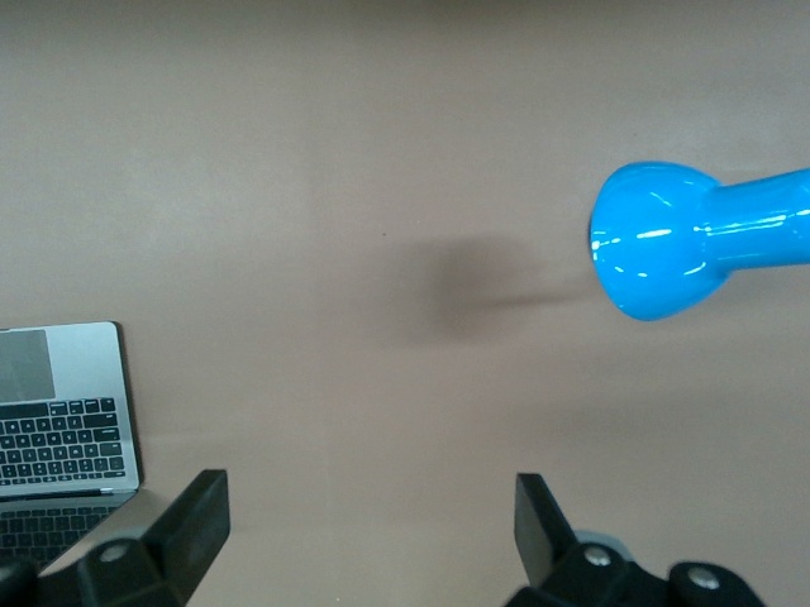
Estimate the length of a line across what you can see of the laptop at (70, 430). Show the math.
Physical span: about 24.4 cm
Edges: (70, 325), (70, 546)
Span in pixels = 546 - 325 = 221 px
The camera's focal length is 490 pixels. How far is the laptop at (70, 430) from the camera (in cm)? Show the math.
Distance = focal length * physical span / span in pixels = 490 * 24.4 / 221 = 54.1 cm
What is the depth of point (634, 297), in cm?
34.8
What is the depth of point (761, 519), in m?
0.607
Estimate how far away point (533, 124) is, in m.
0.560
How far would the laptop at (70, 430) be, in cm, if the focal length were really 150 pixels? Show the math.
Distance = focal length * physical span / span in pixels = 150 * 24.4 / 221 = 16.6 cm
